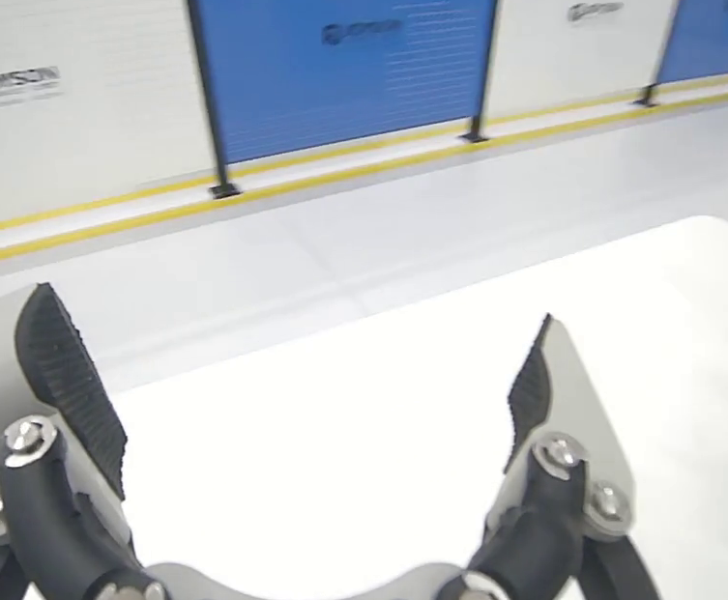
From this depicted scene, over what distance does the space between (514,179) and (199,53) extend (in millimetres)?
1482

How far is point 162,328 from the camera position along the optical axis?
140.6 centimetres

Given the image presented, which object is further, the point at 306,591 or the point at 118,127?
the point at 118,127

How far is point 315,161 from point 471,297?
1949mm

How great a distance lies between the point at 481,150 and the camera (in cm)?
246.8

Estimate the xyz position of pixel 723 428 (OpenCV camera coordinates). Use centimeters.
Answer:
(30.9, 11.0, 41.0)

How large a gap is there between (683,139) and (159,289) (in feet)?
9.26

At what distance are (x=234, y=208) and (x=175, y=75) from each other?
56.7 cm

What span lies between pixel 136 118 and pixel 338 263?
102.4 cm

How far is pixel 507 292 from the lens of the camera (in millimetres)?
557

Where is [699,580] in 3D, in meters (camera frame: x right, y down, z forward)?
(0.224, 0.186, 0.310)

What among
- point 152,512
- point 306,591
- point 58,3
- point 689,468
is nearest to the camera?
point 306,591

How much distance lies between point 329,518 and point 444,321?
9.90 inches

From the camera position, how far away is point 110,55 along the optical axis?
160.7cm

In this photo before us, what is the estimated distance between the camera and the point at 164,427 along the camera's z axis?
1.307 ft

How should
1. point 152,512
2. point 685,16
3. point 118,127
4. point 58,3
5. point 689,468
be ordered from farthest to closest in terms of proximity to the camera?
point 685,16, point 118,127, point 58,3, point 689,468, point 152,512

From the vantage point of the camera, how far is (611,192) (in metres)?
2.12

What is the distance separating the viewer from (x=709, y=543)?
1.085ft

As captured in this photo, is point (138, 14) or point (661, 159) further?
point (661, 159)

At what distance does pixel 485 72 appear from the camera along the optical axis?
2483 mm

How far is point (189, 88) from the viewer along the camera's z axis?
181.1 centimetres

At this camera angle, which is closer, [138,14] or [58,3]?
[58,3]

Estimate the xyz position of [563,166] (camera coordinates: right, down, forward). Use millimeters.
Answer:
(971, -651, 2333)
